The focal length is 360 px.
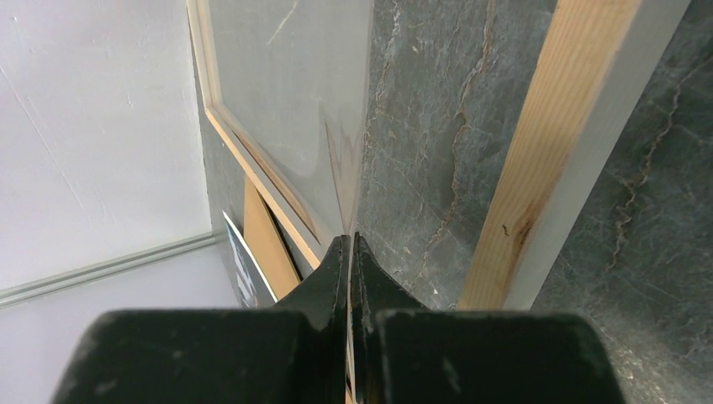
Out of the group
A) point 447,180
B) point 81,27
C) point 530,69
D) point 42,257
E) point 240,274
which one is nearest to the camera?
point 530,69

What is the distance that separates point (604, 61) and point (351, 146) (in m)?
0.14

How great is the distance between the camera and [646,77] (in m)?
0.08

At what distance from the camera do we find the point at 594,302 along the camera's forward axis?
0.10m

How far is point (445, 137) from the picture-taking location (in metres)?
0.14

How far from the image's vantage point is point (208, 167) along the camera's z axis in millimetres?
699

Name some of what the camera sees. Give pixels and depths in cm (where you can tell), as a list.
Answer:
- clear sheet (286, 92)
- rail (556, 126): 8.1 cm

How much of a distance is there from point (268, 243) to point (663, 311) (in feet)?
1.18

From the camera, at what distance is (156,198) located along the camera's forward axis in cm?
78.8

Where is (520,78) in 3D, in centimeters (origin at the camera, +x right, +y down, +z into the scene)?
(4.9, -3.7, 10.7)

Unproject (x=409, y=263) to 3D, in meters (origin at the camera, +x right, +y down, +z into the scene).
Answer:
(0.028, 0.030, 0.182)

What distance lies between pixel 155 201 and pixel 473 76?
2.700 feet

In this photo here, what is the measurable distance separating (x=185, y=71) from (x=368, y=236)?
0.53 m

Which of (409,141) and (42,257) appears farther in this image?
(42,257)

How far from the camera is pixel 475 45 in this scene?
0.12m

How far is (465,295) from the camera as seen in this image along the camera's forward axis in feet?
0.40

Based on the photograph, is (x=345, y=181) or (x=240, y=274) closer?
(x=345, y=181)

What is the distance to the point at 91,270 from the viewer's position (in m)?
0.86
